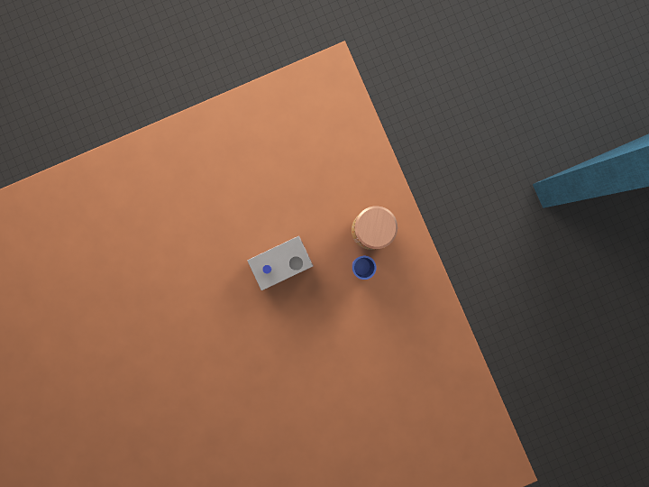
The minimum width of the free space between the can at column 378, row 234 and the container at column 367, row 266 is 14 mm.
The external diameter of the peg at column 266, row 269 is 16 mm.
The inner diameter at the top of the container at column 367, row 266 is 36 mm.
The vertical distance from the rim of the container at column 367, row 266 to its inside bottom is 62 mm.
